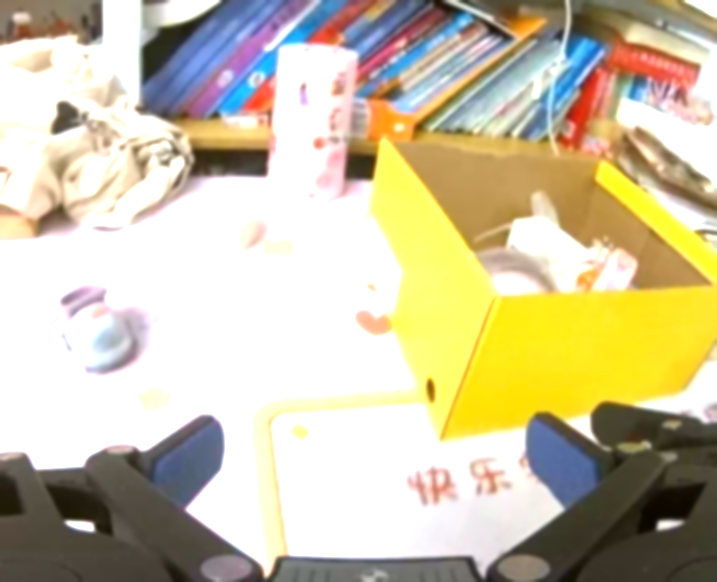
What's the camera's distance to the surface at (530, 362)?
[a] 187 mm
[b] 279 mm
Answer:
[b] 279 mm
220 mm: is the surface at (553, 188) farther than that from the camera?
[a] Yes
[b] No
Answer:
[a] Yes
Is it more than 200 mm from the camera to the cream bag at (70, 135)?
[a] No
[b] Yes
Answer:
[b] Yes
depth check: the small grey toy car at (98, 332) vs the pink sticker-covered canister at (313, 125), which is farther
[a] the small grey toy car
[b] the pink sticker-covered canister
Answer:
[b] the pink sticker-covered canister
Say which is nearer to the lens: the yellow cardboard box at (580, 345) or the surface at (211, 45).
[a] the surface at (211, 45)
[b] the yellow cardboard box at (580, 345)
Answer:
[b] the yellow cardboard box at (580, 345)
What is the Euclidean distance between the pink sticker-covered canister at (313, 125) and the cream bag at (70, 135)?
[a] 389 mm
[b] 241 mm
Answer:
[b] 241 mm
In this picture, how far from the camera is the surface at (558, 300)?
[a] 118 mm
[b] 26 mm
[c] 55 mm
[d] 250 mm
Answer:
[d] 250 mm
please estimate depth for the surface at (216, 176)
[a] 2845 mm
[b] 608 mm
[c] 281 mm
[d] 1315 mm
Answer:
[b] 608 mm
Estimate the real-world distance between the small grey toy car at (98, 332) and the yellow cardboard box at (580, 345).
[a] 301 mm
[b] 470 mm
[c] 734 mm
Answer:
[a] 301 mm
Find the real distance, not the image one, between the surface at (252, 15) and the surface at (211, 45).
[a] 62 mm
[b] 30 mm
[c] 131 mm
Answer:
[a] 62 mm
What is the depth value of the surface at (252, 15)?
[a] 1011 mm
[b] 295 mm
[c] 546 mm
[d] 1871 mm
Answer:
[c] 546 mm
